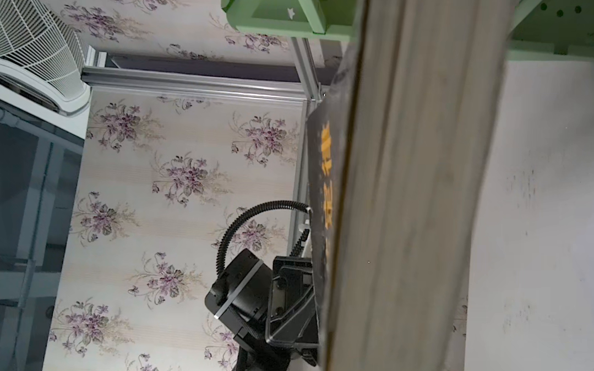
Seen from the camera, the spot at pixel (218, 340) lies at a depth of 85.5cm.
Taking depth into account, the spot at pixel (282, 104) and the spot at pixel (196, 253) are 39.2cm apart.
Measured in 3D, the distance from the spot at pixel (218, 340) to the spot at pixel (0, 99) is 196.0cm.
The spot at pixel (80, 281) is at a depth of 94.4cm.
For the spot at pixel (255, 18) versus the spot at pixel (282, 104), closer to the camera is the spot at pixel (255, 18).
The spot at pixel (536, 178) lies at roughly 44.7cm from the camera.
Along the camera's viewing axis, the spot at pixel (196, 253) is 91.1cm out.
